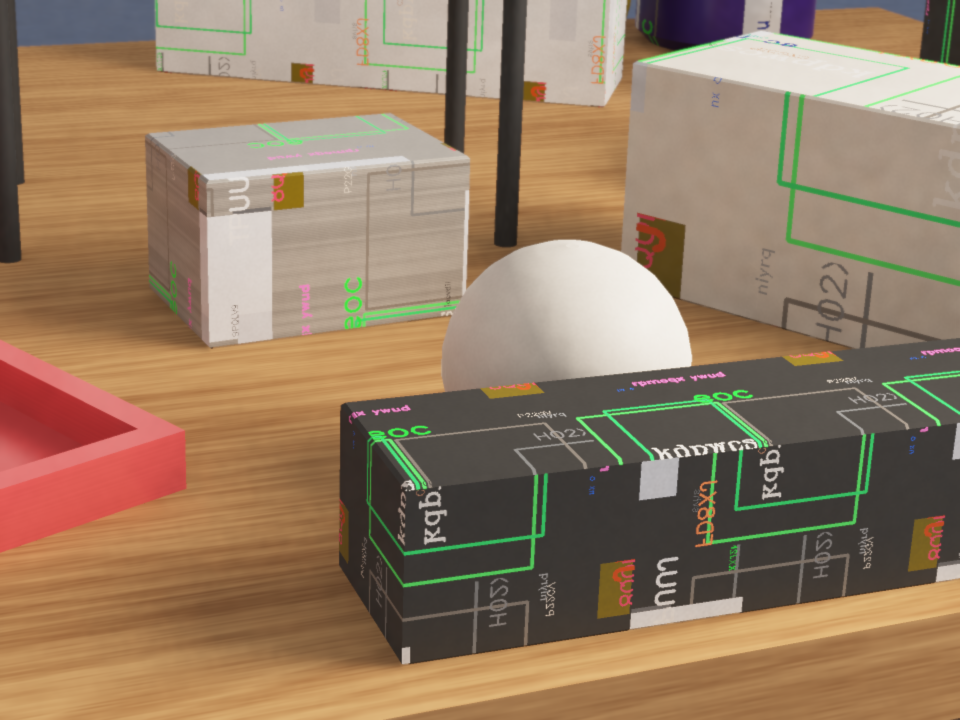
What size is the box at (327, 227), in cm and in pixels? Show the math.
Actual size ≈ 9.3 cm
Opposite edges: (148, 243), (467, 216)
Apparent size = √((467 − 148)² + (243 − 216)²) = 320 px
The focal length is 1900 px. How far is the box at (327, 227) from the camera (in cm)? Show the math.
Distance = focal length × actual size / apparent size = 1900 × 9.3 / 320 = 55.2 cm
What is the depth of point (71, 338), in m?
0.518
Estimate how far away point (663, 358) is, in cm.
41.3
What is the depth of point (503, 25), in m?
0.585
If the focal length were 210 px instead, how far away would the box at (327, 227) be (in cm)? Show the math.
Distance = focal length × actual size / apparent size = 210 × 9.3 / 320 = 6.1 cm
